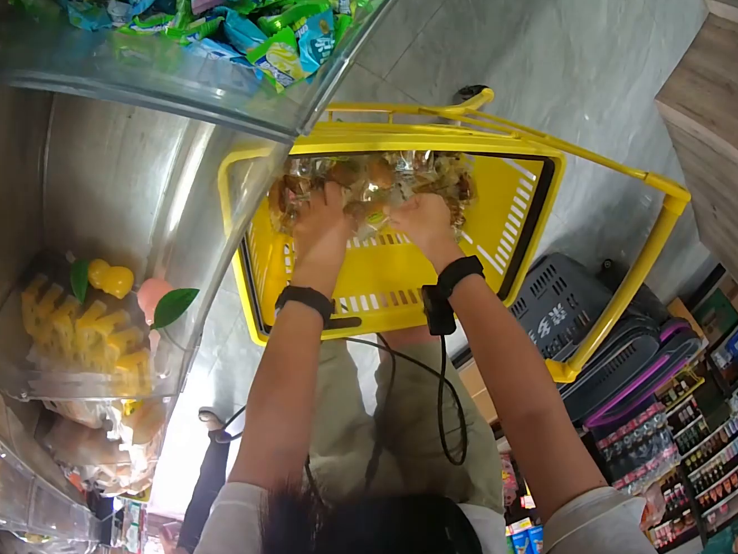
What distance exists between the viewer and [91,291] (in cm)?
30.7

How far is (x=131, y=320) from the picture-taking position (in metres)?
0.332

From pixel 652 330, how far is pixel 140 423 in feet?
4.374

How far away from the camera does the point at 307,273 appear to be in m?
0.420

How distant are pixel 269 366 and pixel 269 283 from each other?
8.83 inches

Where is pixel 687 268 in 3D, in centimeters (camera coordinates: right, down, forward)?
(179.1, -3.1, 130.3)

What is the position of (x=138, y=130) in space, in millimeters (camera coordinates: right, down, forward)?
(-209, -131, 239)

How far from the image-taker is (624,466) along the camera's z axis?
3.737 ft

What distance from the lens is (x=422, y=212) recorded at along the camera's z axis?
44.8 cm

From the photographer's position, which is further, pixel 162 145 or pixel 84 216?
pixel 84 216

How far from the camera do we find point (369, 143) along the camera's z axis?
315mm

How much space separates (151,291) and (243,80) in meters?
0.222

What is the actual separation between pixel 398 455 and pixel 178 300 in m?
0.346

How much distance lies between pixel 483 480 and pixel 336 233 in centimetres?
39.9

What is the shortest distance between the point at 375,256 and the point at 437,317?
0.688 feet

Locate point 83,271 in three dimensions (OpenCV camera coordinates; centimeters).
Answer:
(-32.2, -0.4, 28.9)

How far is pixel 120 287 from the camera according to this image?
12.56 inches

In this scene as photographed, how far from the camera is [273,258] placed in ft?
1.791

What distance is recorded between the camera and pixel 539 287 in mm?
1085
